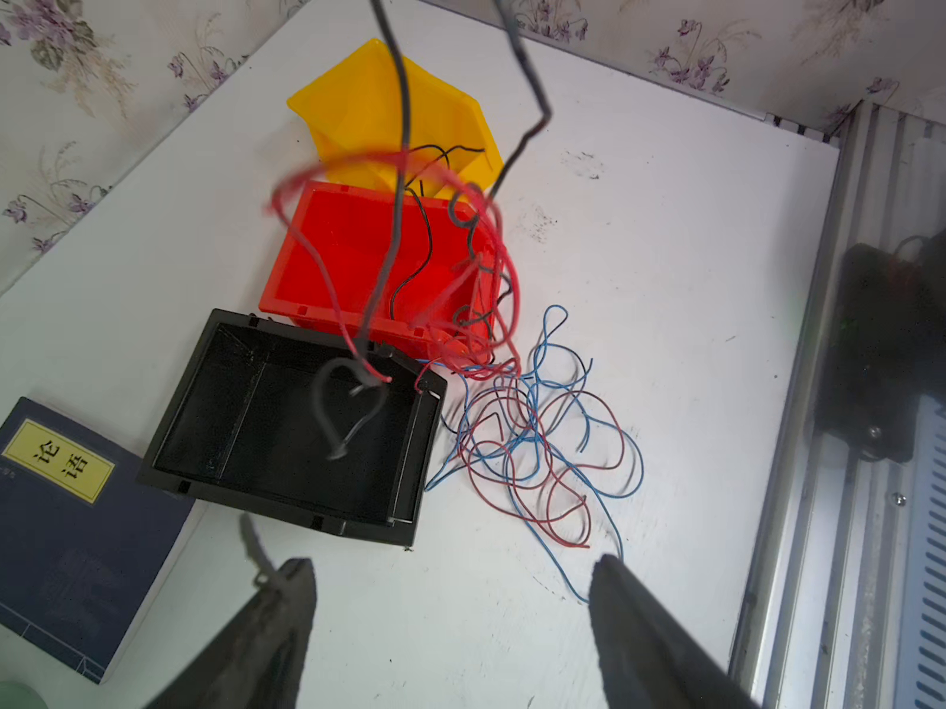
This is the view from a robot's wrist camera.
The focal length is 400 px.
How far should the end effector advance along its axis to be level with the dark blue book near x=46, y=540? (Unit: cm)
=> About 14.4 centimetres, forward only.
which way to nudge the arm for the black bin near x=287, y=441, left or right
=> My answer: left.
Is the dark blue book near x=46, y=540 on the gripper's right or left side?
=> The answer is left.
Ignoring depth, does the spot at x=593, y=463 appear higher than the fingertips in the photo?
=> Yes.
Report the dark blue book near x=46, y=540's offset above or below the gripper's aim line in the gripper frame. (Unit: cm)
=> Move the gripper 16.8 centimetres down.
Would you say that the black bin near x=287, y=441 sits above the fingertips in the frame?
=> Yes.
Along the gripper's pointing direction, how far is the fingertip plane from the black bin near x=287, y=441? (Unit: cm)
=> 20.4 centimetres more.
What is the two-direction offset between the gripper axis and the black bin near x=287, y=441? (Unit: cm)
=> Go 14.0 centimetres left and 12.7 centimetres down.
